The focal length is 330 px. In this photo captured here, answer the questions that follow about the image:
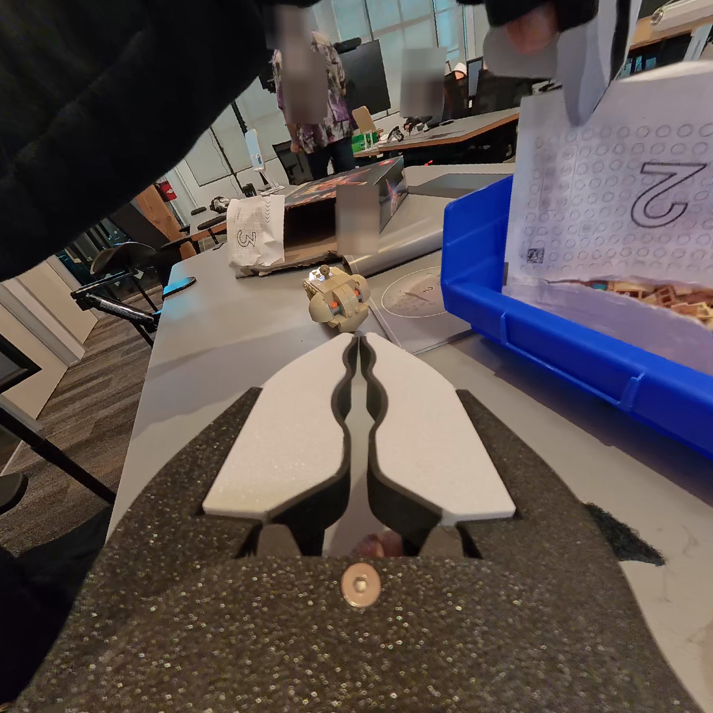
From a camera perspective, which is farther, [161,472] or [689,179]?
[689,179]

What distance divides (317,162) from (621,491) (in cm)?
304.3

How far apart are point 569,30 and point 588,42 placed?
0.01 m

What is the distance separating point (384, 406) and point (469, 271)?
195 mm

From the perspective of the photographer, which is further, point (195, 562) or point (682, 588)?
point (682, 588)

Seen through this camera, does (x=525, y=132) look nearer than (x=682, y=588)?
No

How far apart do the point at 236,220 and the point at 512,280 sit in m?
0.50

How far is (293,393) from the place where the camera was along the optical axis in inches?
3.67

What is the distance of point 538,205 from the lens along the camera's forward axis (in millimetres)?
222

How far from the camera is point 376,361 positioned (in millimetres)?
107

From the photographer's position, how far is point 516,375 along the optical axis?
9.00 inches

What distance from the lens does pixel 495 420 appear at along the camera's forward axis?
8.5 centimetres

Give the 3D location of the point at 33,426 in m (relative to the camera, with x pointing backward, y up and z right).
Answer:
(-2.260, -0.480, -2.215)

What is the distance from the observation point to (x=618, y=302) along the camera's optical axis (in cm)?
19.1

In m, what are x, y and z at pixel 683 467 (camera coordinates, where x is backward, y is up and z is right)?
(-0.152, -0.052, 0.155)

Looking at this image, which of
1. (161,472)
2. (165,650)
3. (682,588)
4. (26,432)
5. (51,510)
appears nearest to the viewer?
(165,650)

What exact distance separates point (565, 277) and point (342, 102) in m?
3.12

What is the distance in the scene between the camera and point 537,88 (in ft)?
11.35

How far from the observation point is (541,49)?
0.16 metres

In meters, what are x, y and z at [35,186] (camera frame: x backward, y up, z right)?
(-0.207, 0.106, -0.200)

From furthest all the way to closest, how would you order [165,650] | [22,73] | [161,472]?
[22,73]
[161,472]
[165,650]

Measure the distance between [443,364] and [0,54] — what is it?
12.28 inches

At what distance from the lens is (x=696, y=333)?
15.8 cm
